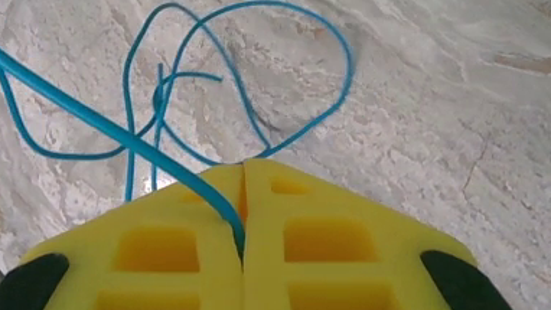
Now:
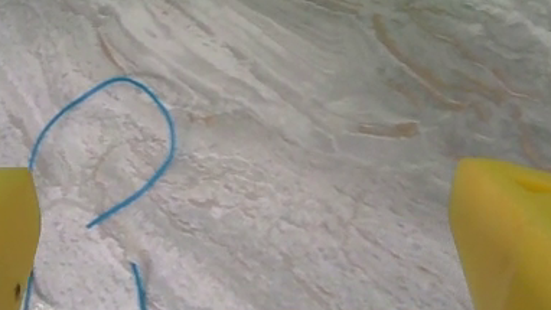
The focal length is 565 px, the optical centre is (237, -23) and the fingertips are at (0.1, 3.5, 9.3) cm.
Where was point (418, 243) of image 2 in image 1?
out of view
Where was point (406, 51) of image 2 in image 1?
out of view
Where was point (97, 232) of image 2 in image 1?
[195, 137]
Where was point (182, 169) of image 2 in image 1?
[286, 82]
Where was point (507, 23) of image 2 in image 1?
out of view
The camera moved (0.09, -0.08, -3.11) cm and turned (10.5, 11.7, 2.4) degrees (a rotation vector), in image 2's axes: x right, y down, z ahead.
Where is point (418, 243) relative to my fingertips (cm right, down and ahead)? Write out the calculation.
Same point in image 1: out of view, so can't triangulate
Depth: about 20.8 cm
Right of the camera: about 6.8 cm
Down from the camera: about 9.9 cm
From the fingertips = (right, down, depth) - fingertips = (6.8, 9.9, 20.8) - (0.1, 3.5, 9.3) = (6.7, 6.4, 11.5) cm
Between the fingers? no
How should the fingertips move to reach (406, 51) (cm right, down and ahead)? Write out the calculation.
Same point in image 1: out of view, so can't triangulate
Depth: about 23.8 cm
Right of the camera = (x - centre x) * depth / focal length = (406 - 237) * 23.8 / 565 = 7.1 cm
Down from the camera = (y - centre y) * depth / focal length = (51 - (-23)) * 23.8 / 565 = 3.1 cm
From the fingertips = (right, down, depth) - fingertips = (7.1, 3.1, 23.8) - (0.1, 3.5, 9.3) = (7.0, -0.4, 14.5) cm
Between the fingers? no
